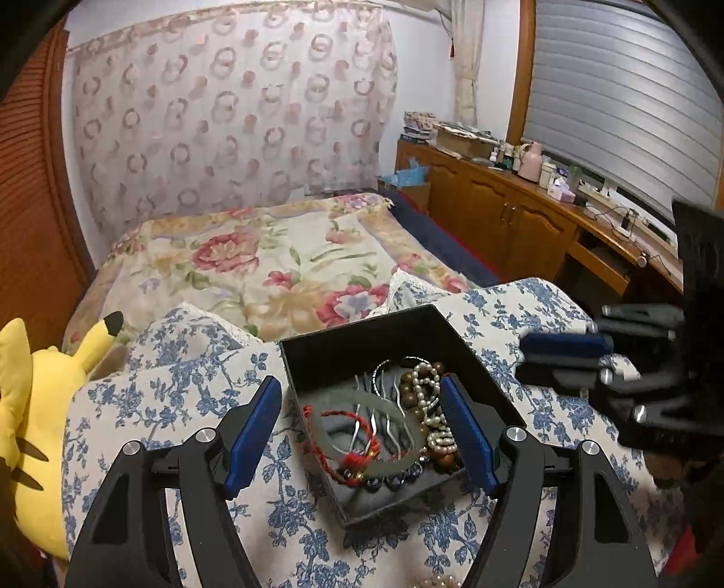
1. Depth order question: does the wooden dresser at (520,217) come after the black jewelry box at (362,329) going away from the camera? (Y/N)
Y
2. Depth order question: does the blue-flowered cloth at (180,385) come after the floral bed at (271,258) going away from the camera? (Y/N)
N
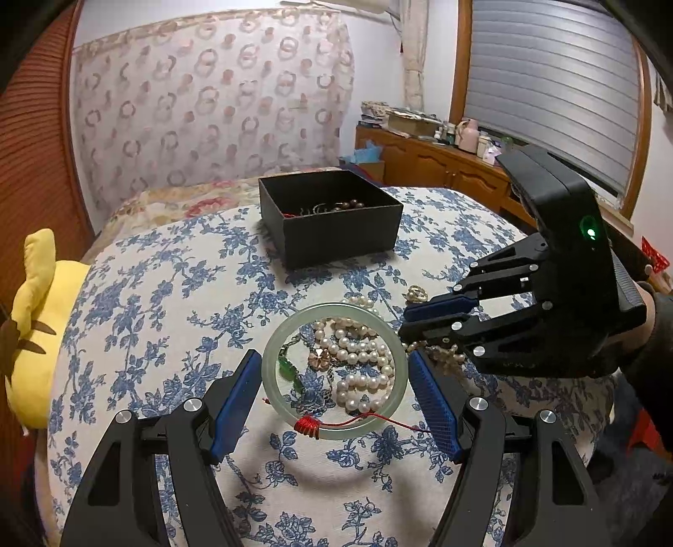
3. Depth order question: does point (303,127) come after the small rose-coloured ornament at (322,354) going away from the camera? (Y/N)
Y
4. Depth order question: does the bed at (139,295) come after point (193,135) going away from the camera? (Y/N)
N
